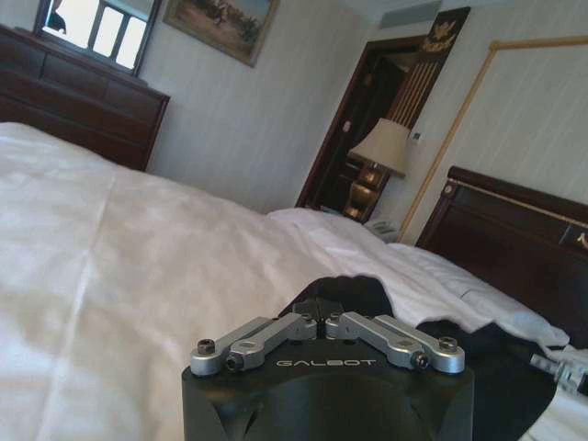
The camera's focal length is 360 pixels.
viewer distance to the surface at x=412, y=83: 2.78 metres.
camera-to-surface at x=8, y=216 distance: 0.62 metres.
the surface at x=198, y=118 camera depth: 3.19 metres.
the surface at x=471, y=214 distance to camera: 2.05 metres.
